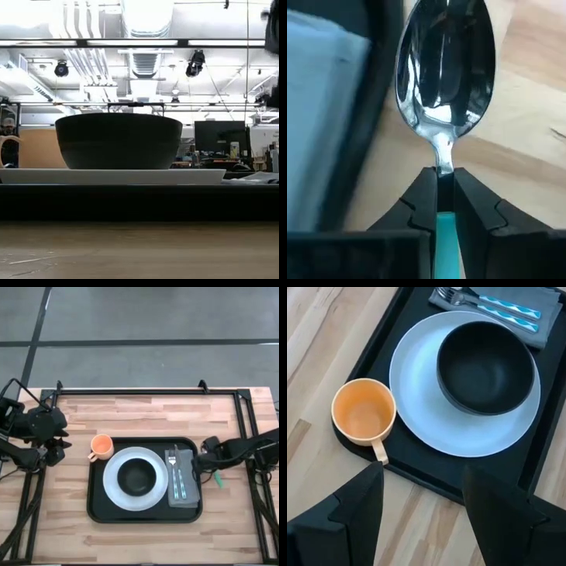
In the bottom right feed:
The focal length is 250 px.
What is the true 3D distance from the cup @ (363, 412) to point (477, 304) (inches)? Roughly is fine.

approx. 12 in

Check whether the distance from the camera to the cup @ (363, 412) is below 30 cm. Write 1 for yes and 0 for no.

0

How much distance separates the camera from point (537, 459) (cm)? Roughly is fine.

approx. 44 cm

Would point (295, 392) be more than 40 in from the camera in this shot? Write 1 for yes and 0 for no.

0

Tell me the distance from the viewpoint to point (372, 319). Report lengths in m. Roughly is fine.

approx. 0.46 m

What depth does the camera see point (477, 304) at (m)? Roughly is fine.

approx. 0.49 m

